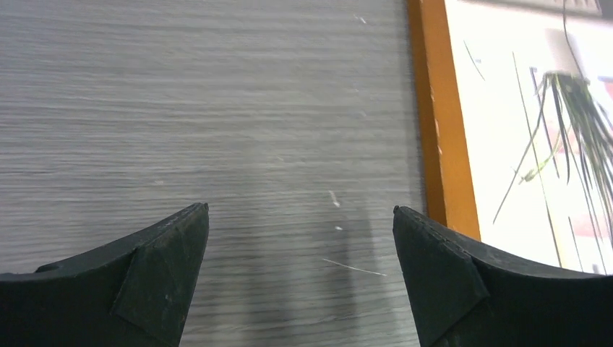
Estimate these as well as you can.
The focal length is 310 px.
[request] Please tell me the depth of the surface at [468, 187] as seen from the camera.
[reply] 7 in
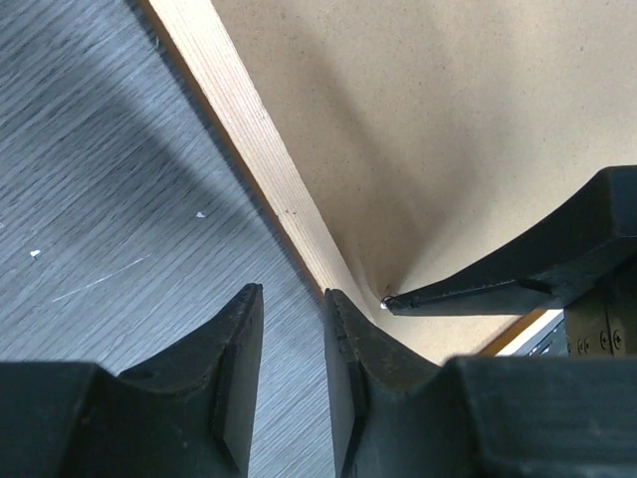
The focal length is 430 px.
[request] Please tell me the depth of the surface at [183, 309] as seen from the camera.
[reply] 7 in
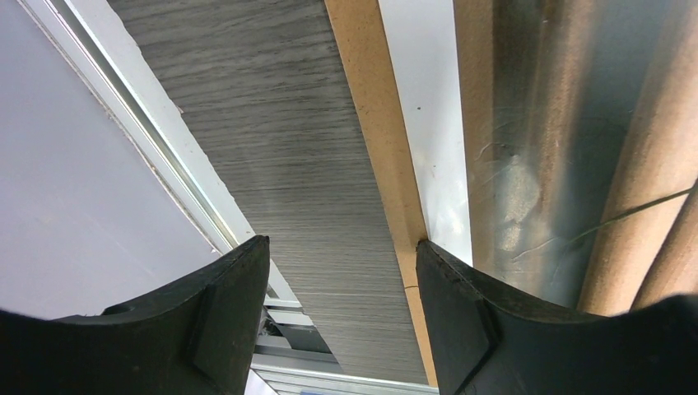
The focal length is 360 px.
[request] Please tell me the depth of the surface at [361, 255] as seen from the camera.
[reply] 7 in
